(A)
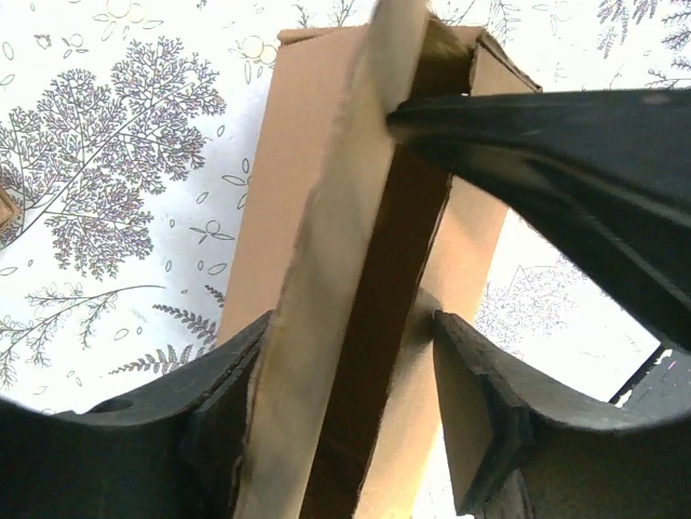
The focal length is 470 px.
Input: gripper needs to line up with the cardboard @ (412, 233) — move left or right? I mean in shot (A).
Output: Right
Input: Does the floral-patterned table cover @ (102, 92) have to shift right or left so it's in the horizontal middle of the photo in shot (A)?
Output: Right
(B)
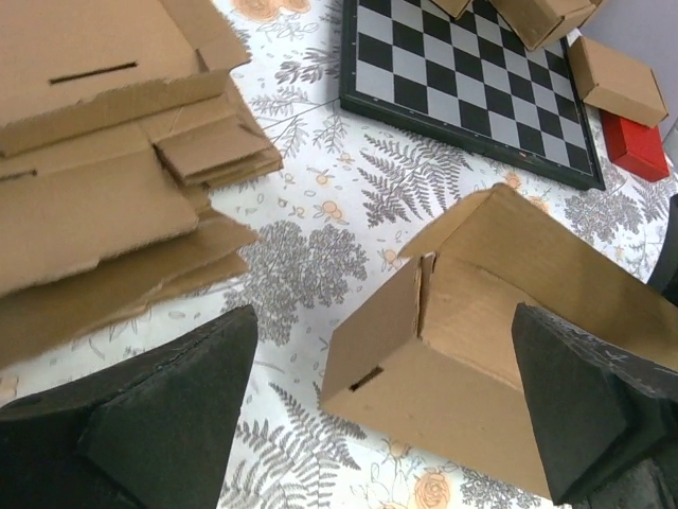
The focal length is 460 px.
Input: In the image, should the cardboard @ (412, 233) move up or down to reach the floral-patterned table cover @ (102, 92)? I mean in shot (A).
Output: Up
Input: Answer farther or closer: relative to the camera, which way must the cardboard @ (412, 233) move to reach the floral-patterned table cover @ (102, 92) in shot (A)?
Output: Farther
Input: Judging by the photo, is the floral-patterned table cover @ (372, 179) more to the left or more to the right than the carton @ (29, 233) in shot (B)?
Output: Right
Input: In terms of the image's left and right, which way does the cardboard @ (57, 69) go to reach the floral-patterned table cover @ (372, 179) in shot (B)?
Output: Right
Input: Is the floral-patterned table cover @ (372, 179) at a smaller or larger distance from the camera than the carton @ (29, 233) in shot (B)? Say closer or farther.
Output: Farther
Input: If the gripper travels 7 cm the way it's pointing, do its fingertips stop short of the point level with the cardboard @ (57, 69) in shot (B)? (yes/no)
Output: Yes
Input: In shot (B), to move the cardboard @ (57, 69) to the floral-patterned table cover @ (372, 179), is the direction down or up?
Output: Down
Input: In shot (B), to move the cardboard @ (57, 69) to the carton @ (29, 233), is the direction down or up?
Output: Down
